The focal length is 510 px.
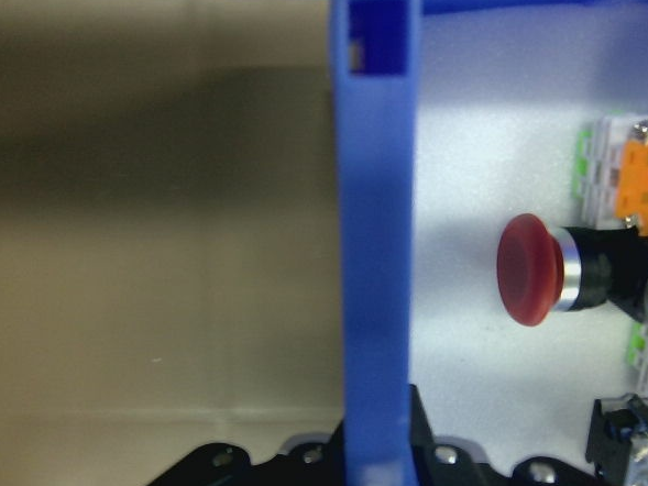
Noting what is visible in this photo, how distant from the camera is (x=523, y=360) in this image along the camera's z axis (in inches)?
11.81

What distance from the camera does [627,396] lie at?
11.91 inches

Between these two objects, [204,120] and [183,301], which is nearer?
[204,120]

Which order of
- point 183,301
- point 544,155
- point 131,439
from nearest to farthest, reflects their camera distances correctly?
point 544,155 → point 183,301 → point 131,439

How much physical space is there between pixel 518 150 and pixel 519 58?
4.5 centimetres

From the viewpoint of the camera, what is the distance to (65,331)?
29.2 centimetres

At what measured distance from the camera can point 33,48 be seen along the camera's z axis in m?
0.249

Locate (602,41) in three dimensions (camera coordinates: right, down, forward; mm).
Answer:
(139, -101, 252)

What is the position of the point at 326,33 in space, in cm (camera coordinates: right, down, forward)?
(0.1, -10.2, 24.9)

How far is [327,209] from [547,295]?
0.118m

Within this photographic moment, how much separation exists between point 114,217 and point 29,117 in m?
0.063

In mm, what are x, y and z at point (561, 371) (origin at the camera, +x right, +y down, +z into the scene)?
(143, 77, 303)

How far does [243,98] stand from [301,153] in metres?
0.040

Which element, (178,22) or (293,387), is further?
(293,387)

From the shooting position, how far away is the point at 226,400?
0.308m

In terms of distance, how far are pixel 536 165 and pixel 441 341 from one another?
111 millimetres

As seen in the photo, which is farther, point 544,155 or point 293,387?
point 293,387

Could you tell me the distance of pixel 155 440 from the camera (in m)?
0.315

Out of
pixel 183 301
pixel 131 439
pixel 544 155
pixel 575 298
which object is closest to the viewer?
pixel 575 298

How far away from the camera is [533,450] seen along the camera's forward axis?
1.044ft

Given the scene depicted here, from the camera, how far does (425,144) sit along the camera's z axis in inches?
10.40

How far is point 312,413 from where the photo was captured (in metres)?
0.310

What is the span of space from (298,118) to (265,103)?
0.059 ft
